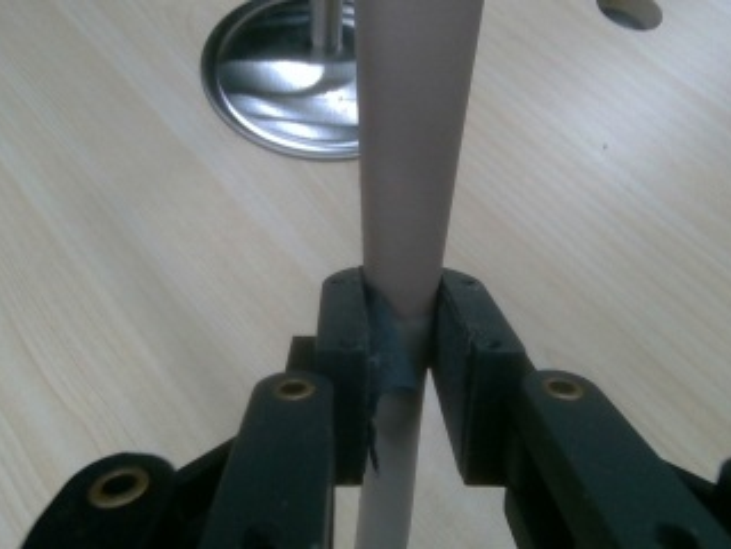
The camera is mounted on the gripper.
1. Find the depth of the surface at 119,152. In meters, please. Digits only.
0.266
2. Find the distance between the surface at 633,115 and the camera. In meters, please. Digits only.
0.325
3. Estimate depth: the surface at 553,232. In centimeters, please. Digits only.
27.7
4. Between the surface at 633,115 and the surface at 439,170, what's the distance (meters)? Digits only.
0.312
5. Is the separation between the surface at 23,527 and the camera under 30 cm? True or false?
true
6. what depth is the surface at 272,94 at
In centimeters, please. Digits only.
28.8
